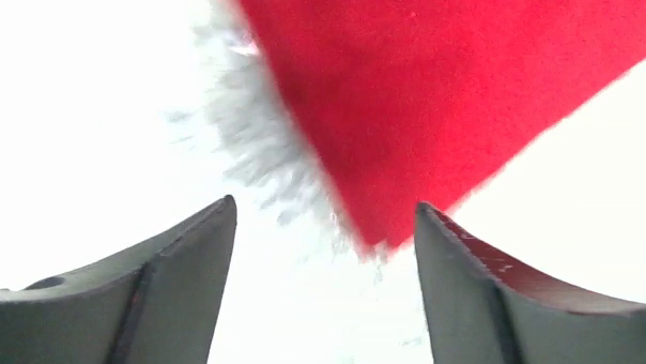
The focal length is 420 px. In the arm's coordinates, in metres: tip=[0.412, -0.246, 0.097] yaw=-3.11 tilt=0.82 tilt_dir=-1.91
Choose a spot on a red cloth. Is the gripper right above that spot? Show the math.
Red cloth: pixel (433, 31)
Going straight down, the gripper lands at: (275, 173)
Gap right in the picture: about 0.086 m
Gap up in the picture: about 0.077 m
Picture right, in the arm's axes = (cos(yaw), sin(yaw)) = (cos(-3.11), sin(-3.11)) = (-1.000, -0.032)
Picture up, in the arm's axes = (-sin(yaw), cos(yaw)) = (0.032, -1.000)
Move = gap right * picture right + gap up * picture up = 0.086 * (-1.000, -0.032) + 0.077 * (0.032, -1.000) = (-0.084, -0.080) m
Target = tip + move = (0.412, -0.246) + (-0.084, -0.080) = (0.328, -0.326) m
Distance to move = sqrt((-0.084)^2 + (-0.080)^2) = 0.116 m
Lined up (within 0.02 m)? 0.116 >= 0.02, so no
